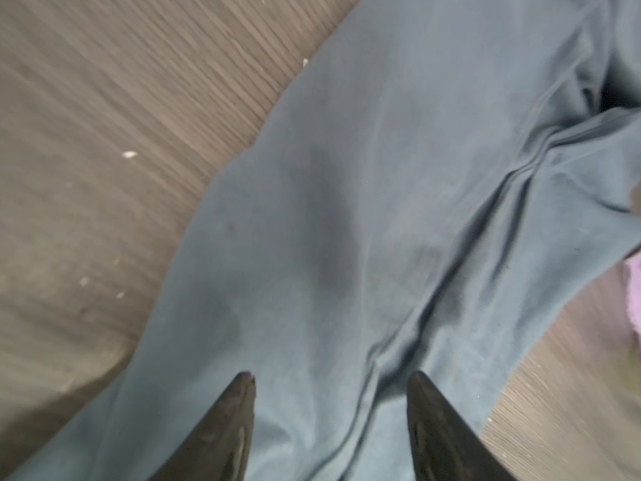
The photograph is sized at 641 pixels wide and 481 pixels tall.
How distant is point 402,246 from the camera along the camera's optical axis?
0.146 meters

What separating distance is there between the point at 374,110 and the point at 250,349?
11.4 cm

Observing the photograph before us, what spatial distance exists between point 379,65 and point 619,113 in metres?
0.188

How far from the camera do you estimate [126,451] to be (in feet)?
0.344

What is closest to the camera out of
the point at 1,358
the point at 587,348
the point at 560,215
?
the point at 1,358

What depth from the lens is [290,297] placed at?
0.125 m

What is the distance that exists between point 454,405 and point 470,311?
66 millimetres

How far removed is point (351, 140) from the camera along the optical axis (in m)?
0.123

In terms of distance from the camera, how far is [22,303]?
8.9 centimetres

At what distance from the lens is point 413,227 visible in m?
0.147

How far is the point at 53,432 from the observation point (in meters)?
0.099

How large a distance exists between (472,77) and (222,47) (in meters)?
0.127

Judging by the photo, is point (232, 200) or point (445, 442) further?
point (232, 200)

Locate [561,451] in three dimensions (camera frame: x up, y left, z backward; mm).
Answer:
(-206, -251, -289)

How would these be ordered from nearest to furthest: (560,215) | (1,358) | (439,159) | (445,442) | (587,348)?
(445,442) < (1,358) < (439,159) < (560,215) < (587,348)

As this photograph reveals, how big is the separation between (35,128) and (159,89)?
0.116 feet

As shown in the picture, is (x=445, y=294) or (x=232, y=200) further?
(x=445, y=294)

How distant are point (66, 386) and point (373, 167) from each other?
0.140m

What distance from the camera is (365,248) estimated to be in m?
0.137

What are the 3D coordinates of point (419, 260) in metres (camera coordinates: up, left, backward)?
(-0.010, -0.055, -0.152)

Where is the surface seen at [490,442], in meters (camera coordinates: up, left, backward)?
(-0.150, -0.135, -0.222)

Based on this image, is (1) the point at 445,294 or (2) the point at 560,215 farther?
(2) the point at 560,215

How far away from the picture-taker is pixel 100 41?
8.4 centimetres
